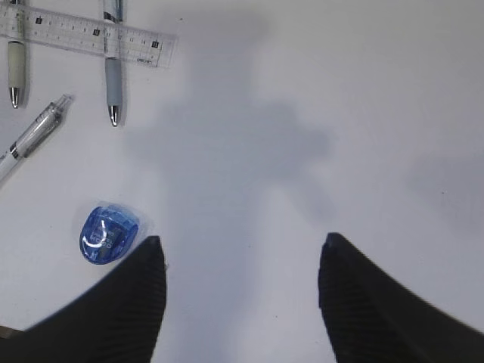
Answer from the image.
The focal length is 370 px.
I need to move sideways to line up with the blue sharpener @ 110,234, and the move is 0.096 m to the left.
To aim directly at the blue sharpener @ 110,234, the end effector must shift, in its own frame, down.
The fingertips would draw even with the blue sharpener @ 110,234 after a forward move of 0.140 m.
